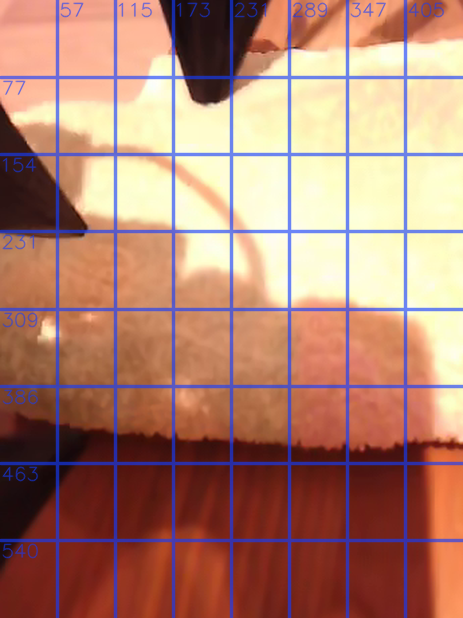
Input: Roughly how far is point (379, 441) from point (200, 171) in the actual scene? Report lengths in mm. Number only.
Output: 91
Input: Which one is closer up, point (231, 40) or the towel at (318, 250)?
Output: towel at (318, 250)
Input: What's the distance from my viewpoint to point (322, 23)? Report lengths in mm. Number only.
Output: 224
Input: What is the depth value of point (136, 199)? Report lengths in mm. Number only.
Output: 174
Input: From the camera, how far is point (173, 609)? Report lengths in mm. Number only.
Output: 127
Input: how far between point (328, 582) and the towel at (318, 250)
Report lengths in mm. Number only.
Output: 76
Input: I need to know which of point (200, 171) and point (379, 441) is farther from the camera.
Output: point (200, 171)
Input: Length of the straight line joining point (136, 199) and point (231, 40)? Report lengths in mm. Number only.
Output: 58
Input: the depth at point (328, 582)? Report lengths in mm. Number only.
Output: 126
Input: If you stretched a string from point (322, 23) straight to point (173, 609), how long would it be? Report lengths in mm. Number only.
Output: 197
